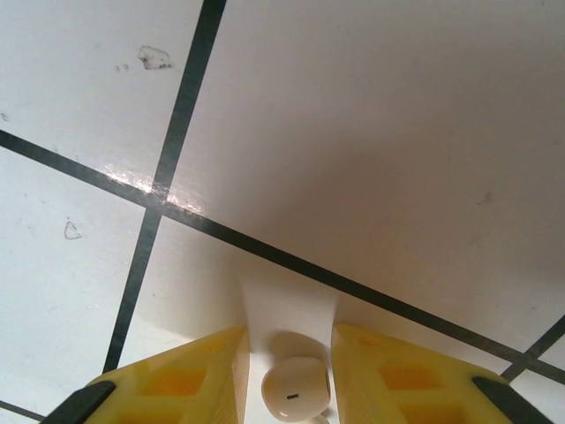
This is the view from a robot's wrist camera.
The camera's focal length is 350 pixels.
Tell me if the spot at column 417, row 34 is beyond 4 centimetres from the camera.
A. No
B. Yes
B. Yes
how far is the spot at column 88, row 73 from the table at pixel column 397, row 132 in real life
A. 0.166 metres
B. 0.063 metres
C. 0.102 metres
B. 0.063 metres
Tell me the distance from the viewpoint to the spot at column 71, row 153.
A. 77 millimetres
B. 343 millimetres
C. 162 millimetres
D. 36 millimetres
A. 77 millimetres
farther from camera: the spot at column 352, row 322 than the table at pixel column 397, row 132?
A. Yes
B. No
A. Yes
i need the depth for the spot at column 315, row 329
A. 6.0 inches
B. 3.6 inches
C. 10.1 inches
B. 3.6 inches
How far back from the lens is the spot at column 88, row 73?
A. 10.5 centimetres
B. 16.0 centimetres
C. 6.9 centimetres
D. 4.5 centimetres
C. 6.9 centimetres
